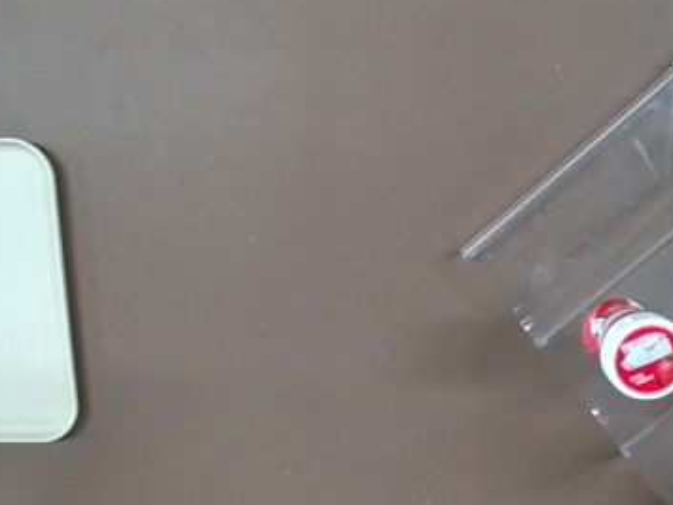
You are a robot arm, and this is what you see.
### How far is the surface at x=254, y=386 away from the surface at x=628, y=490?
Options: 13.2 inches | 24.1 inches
13.2 inches

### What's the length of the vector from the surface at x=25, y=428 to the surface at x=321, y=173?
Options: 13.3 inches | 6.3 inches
13.3 inches

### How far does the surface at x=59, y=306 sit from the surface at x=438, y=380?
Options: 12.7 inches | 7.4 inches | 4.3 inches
12.7 inches

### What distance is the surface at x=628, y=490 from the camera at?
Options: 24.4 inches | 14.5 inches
24.4 inches

